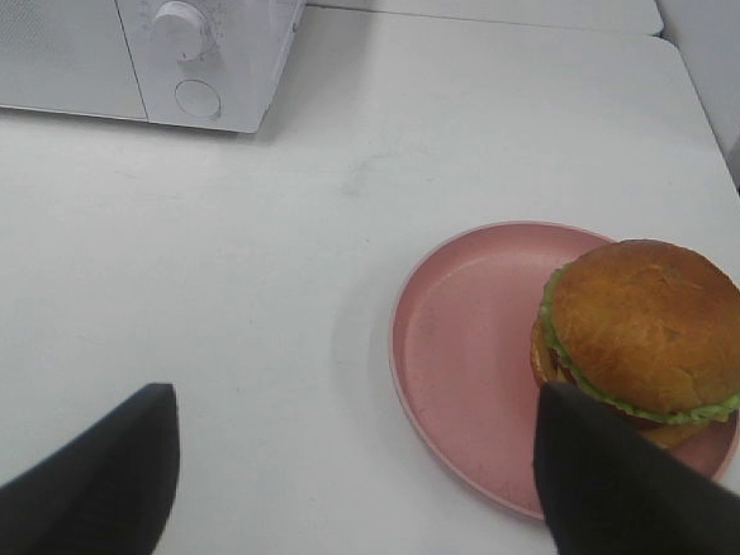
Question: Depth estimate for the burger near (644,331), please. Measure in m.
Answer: 0.311 m

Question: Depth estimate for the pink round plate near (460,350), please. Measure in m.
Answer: 0.402 m

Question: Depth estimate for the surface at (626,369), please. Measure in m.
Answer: 0.315 m

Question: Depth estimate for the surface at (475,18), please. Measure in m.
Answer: 0.675 m

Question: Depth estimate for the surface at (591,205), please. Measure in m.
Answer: 0.503 m

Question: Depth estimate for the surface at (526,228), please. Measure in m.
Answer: 0.445 m

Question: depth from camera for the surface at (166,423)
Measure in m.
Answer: 0.109 m

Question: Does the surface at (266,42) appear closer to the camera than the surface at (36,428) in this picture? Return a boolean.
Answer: false

